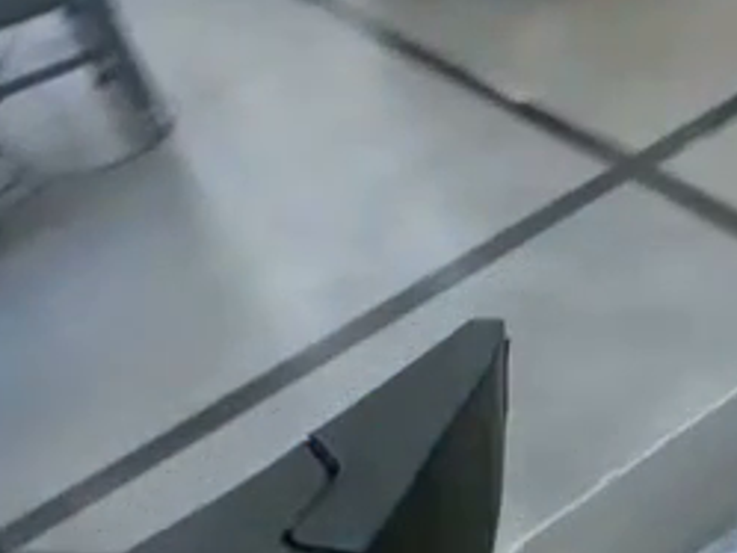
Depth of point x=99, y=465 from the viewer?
198 cm.

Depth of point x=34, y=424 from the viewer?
214 cm.

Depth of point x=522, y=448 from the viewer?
169 cm.

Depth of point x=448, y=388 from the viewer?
9 cm.

